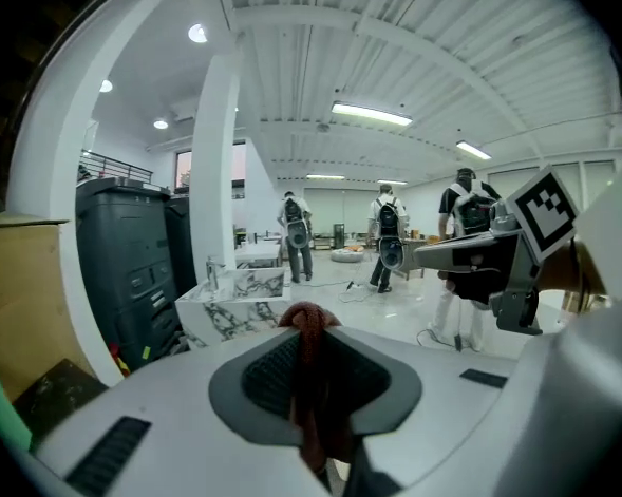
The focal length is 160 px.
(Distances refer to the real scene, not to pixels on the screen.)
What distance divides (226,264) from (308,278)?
2.109 metres

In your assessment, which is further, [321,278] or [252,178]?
[252,178]

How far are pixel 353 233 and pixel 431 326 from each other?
17.097 ft

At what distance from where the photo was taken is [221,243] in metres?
0.991

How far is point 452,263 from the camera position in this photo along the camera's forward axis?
14.7 centimetres

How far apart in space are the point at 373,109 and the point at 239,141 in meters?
5.683

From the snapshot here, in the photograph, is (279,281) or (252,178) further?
(252,178)

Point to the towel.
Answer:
[309,397]

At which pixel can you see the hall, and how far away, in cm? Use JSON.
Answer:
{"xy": [388, 239], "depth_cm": 216.0}

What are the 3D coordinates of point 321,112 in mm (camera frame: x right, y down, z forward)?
(177, -2209, 2120)

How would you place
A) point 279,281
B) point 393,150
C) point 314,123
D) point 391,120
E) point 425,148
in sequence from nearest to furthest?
point 279,281 < point 391,120 < point 314,123 < point 425,148 < point 393,150

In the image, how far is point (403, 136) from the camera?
264.7cm

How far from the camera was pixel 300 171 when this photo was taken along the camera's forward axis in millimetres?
4863

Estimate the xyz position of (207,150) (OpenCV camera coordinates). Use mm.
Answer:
(-712, -679, 883)

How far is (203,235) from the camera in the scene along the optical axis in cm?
96.6

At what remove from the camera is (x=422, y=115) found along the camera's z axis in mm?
1853

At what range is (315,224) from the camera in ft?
20.148

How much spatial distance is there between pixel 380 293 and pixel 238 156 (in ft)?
21.525

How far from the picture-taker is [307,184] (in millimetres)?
5886
